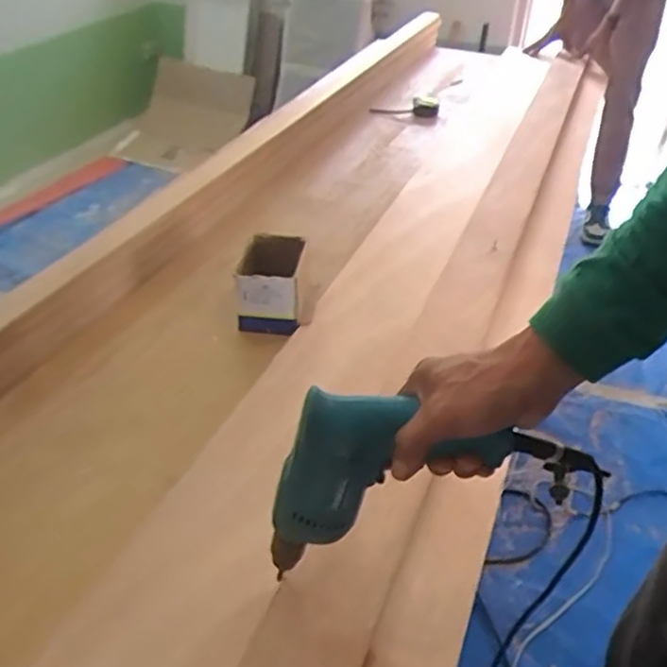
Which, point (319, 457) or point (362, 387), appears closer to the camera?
point (319, 457)

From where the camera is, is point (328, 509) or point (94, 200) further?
point (94, 200)

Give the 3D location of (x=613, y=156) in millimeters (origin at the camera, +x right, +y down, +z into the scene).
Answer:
(979, -619, 2284)

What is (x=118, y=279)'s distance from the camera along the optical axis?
1047 millimetres

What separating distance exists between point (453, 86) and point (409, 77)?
5.63 inches

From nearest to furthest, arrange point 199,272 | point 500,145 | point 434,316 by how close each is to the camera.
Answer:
point 434,316
point 199,272
point 500,145

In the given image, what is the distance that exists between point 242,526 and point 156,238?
0.586 m

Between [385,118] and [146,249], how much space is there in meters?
0.990

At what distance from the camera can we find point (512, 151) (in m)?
1.563

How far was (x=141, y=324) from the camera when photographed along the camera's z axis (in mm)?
1049

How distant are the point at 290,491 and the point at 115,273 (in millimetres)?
629

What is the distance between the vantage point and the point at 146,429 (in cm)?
86.3

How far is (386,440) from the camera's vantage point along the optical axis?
53.4cm

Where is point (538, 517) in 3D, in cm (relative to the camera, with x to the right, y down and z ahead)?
(46.5, 41.7, 148.5)

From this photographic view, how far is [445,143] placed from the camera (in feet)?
5.490

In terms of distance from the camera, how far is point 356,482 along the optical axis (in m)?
0.535

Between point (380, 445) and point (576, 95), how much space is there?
5.612ft

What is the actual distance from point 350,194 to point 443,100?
66.2 centimetres

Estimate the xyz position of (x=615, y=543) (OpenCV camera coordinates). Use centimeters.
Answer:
(62.7, 46.7, 145.3)

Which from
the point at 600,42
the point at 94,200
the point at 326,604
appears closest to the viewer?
the point at 326,604

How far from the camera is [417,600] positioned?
0.658 m

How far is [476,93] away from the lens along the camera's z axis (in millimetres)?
1971

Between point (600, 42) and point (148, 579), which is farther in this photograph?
point (600, 42)
